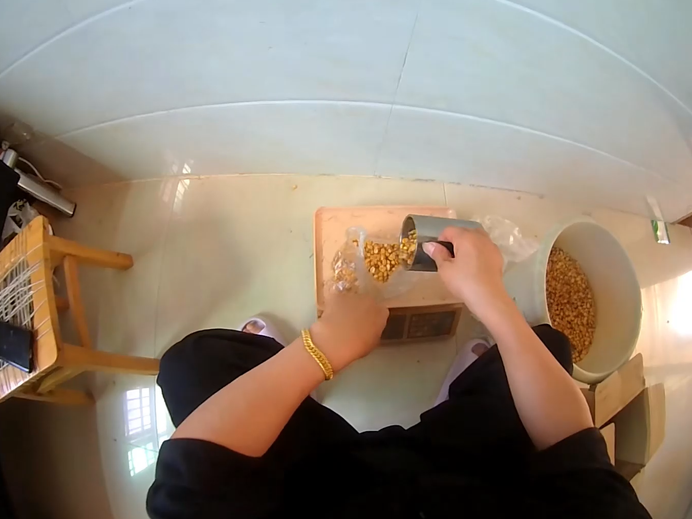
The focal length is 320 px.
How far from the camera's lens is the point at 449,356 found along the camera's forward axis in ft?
2.391

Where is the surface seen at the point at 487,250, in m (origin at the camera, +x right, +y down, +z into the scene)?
(0.165, -0.010, 0.345)

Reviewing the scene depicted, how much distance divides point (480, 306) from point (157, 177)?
952mm

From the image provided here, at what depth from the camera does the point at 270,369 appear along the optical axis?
0.282 metres

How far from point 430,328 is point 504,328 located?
407 mm

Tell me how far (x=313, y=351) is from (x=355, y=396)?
1.540ft

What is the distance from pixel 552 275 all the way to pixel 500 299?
437 mm

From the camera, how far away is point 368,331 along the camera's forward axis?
0.355m

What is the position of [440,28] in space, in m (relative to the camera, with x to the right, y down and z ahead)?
(0.147, -0.374, 0.394)

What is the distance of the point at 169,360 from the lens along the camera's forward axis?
29.9 centimetres

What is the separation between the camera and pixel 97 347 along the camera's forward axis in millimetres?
675

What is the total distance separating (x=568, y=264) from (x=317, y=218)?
1.992 ft

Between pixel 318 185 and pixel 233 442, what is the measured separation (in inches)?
28.72

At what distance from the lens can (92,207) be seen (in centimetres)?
81.2

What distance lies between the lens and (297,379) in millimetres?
281

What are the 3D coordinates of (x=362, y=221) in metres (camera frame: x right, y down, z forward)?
(0.037, -0.084, 0.703)

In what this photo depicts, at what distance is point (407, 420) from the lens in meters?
0.683

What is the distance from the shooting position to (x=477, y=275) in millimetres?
329

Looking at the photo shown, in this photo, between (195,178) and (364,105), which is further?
(195,178)
